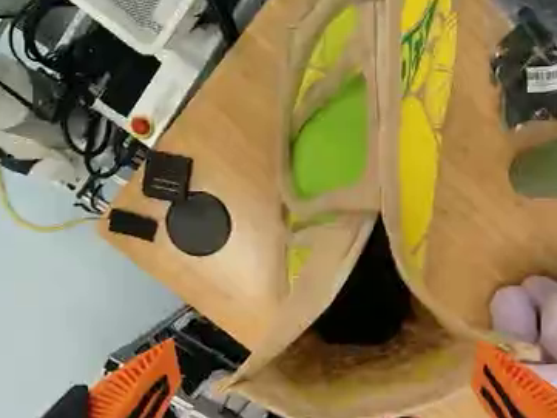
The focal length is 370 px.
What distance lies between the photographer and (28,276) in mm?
1310

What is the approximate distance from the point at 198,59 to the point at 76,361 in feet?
3.631

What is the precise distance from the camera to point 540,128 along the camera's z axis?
0.519 metres

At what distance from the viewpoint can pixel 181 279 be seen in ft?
1.842

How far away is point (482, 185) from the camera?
528 millimetres

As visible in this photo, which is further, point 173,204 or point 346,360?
point 173,204

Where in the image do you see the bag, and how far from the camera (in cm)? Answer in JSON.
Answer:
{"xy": [421, 142], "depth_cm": 43.9}

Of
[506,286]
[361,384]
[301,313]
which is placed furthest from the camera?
[506,286]

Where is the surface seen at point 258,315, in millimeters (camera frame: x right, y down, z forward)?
(-32, 164, 551)

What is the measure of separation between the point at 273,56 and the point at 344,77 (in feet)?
0.601

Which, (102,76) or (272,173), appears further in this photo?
(102,76)

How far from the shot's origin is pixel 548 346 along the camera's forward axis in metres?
0.407

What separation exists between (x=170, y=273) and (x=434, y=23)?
0.463 m

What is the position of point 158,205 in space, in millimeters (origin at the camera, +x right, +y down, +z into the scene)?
(-172, 0, 565)

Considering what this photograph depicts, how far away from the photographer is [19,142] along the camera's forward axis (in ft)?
2.455

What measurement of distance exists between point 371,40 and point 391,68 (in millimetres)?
26

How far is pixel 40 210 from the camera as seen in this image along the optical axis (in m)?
1.307

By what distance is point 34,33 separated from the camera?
0.745 metres
